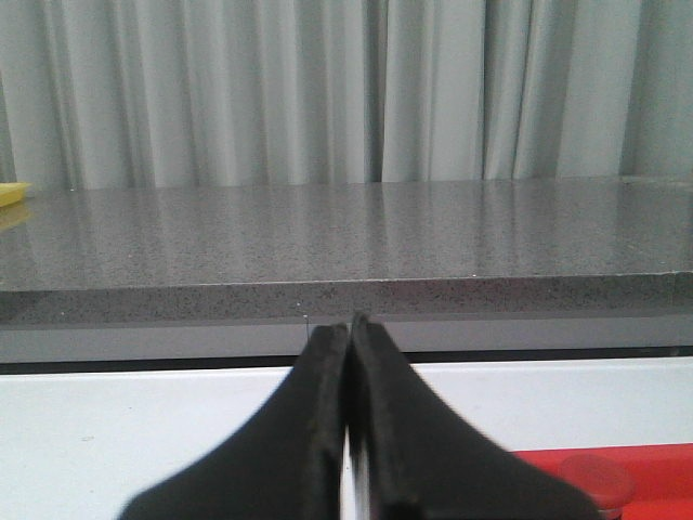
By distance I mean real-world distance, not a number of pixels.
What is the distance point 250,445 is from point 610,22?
1118 mm

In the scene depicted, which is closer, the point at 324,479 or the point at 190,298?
the point at 324,479

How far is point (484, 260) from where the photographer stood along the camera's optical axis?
23.52 inches

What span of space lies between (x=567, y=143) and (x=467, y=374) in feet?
2.216

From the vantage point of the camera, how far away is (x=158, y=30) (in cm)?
102.7

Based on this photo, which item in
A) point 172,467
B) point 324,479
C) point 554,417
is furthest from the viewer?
point 554,417

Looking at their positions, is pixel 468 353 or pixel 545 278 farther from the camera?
pixel 468 353

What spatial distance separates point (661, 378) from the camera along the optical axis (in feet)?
1.726

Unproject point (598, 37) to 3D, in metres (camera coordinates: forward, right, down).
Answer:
(0.994, 0.465, -0.368)

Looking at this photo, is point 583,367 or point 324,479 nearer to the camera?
point 324,479

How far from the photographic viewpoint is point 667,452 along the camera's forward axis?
0.376 meters

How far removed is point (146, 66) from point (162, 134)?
13.2cm

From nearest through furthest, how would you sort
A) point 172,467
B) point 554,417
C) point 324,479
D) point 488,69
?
1. point 324,479
2. point 172,467
3. point 554,417
4. point 488,69

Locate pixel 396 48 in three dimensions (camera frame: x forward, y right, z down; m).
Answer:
(0.991, 0.092, -0.349)

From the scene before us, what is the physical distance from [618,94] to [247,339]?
33.16 inches

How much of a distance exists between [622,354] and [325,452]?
1.963 feet

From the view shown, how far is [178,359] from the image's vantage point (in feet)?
1.902

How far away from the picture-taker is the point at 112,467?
1.393 feet

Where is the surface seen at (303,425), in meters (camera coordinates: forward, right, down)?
(0.076, -0.006, 0.027)

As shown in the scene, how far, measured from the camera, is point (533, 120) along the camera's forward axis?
1.034 m

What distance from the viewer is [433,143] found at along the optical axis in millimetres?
1044

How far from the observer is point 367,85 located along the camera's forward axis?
103.4cm

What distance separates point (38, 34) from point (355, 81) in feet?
2.016
